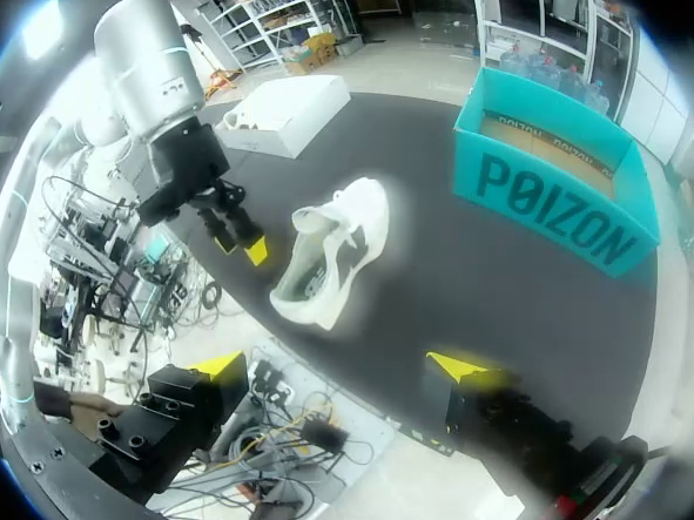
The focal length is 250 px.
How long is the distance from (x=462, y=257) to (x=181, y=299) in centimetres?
189.7

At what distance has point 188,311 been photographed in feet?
5.02

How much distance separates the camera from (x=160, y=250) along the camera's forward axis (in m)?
1.75

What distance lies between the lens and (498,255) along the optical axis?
1.206 ft

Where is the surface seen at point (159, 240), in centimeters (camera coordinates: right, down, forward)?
(-173.2, -20.0, 181.2)

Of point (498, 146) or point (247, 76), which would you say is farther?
point (247, 76)

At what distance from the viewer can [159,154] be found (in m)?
0.18

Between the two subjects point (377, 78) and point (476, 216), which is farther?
point (377, 78)

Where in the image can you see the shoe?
[329,258]

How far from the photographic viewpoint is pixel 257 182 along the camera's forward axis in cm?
62.0

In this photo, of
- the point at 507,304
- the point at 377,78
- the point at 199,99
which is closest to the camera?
the point at 199,99

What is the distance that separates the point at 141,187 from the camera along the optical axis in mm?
1042

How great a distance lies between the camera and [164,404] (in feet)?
0.20

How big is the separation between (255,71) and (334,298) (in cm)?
509.1

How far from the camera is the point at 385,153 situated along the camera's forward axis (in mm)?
525

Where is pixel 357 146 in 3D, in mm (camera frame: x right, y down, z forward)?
(27, -278, 560)

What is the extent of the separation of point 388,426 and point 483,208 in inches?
35.88

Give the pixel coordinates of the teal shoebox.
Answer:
(558,182)

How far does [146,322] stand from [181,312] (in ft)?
1.43
